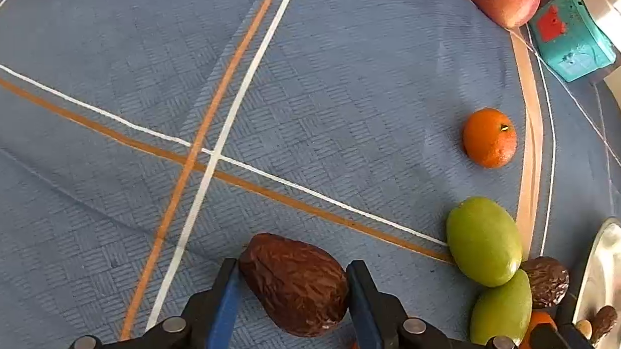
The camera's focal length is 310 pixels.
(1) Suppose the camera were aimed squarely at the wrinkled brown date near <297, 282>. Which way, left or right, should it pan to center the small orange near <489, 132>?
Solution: right
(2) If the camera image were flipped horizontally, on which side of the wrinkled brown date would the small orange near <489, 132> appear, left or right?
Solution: left
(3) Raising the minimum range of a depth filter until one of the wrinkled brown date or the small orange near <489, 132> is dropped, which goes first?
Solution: the wrinkled brown date
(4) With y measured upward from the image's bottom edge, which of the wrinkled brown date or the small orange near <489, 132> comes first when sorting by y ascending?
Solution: the wrinkled brown date
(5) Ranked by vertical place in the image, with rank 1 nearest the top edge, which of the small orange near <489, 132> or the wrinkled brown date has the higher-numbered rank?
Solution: the wrinkled brown date
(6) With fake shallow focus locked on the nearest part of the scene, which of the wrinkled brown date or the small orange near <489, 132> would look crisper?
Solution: the wrinkled brown date
